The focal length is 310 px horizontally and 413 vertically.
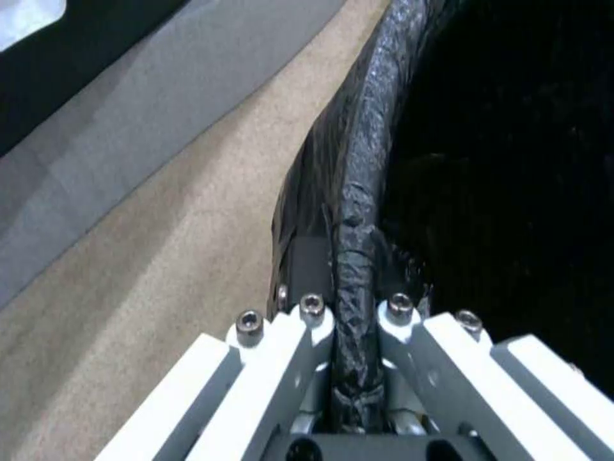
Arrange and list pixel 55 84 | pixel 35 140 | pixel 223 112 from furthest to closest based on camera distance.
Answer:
pixel 223 112
pixel 35 140
pixel 55 84

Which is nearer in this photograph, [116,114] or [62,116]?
[62,116]

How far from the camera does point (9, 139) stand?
0.977 ft

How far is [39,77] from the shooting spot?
0.29 metres

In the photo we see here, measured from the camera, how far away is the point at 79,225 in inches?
18.20

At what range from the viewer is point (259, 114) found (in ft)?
2.08

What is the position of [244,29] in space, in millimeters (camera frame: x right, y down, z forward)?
(-111, -267, 553)

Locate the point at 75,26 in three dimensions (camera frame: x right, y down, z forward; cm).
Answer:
(-22.9, -15.0, 30.5)

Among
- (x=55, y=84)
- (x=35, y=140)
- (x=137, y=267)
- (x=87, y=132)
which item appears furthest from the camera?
(x=137, y=267)

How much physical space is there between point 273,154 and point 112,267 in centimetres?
30.1

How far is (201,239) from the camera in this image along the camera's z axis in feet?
1.64

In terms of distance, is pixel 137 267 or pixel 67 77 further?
pixel 137 267

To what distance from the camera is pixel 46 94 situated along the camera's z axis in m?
0.31

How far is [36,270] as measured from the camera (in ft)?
1.44

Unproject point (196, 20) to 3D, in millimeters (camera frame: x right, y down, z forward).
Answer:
(-166, -234, 465)

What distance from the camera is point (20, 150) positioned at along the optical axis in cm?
34.8

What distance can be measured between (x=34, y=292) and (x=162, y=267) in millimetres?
173

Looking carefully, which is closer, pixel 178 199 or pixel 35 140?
pixel 35 140

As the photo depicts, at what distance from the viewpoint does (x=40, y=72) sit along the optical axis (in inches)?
11.43

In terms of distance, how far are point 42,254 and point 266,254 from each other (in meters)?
0.31

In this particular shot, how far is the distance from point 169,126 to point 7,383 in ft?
1.10

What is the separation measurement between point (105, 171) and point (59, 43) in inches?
7.34

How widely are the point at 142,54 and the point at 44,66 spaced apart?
144mm
